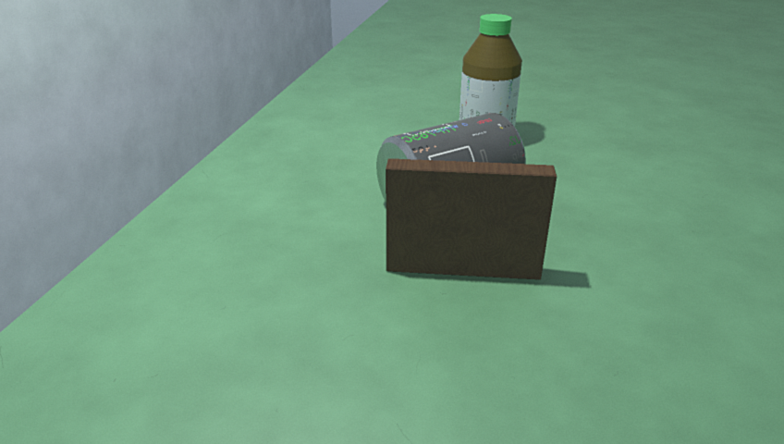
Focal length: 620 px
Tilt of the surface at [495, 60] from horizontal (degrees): 58
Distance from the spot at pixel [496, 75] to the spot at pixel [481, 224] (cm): 21.8
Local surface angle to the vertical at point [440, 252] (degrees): 0
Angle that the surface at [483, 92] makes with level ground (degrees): 90
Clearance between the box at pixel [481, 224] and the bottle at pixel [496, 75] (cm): 19.7
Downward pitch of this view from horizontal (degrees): 31
